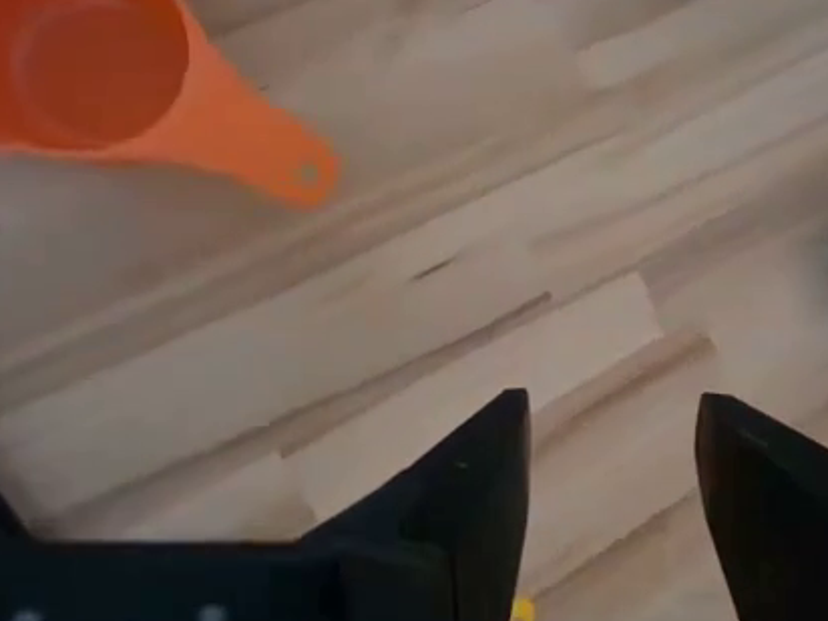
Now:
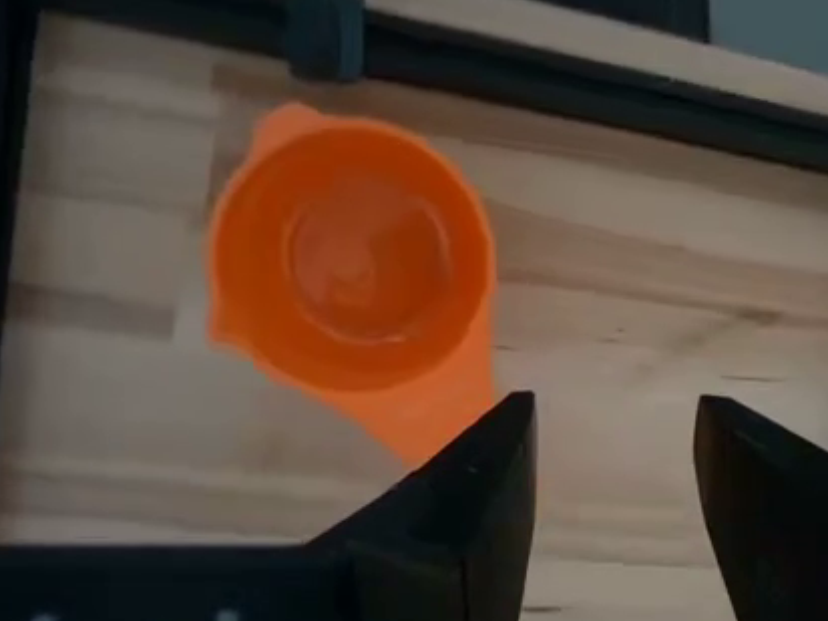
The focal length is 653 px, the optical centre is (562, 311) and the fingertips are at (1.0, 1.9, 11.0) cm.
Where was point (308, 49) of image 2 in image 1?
out of view
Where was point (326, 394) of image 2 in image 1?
[111, 151]
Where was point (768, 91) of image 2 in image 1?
out of view
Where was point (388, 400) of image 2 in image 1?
[168, 130]
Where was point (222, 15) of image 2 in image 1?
out of view
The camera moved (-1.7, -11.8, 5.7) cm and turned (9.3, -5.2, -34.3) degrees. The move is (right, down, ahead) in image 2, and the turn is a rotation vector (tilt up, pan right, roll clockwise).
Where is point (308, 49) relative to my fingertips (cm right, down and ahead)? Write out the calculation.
In image 1: out of view, so can't triangulate
Depth by eye: about 20.9 cm
Right of the camera = (x - centre x) * depth / focal length = (308 - 562) * 20.9 / 653 = -8.1 cm
Down from the camera = (y - centre y) * depth / focal length = (49 - 311) * 20.9 / 653 = -8.4 cm
Offset = (right, down, depth) - fingertips = (-8.1, -8.4, 20.9) - (1.0, 1.9, 11.0) = (-9.1, -10.3, 9.9) cm
Would the fingertips close on that exact spot? no
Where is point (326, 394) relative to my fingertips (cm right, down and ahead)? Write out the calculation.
In image 1: (111, 151)
Lens distortion: small
Without the rotation = (111, 151) rotated by (-9.3, 5.2, 34.3) degrees = (331, 73)
Parallax in y = 73 - 394 = -321 px
Pixels from centre = 73 - 311 = -238 px
Depth = (focal length * move down - pixels from centre * move ahead) / parallax = (653 * (-11.8) - (-238) * 5.7) / (-321) = (-7705.4 - (-1356.6)) / (-321) = -6348.8 / (-321) = 19.8 cm
Right of the camera = (x - centre x) * depth / focal length = (326 - 562) * 19.8 / 653 = -7.2 cm
Down from the camera = (y - centre y) * depth / focal length = (394 - 311) * 19.8 / 653 = 2.5 cm
Offset = (right, down, depth) - fingertips = (-7.2, 2.5, 19.8) - (1.0, 1.9, 11.0) = (-8.2, 0.6, 8.8) cm
Would the fingertips close on that exact spot? no
